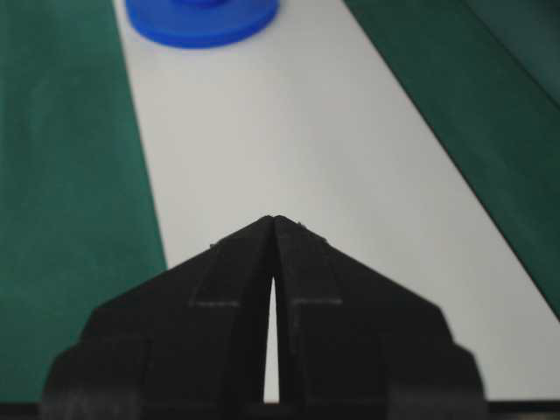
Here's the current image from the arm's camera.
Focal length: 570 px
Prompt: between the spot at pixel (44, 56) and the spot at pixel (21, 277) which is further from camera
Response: The spot at pixel (44, 56).

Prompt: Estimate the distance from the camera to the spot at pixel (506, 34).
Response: 48.9 cm.

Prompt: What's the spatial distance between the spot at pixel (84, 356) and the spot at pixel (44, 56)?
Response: 49.4 cm.

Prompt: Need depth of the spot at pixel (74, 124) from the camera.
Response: 44.8 cm.

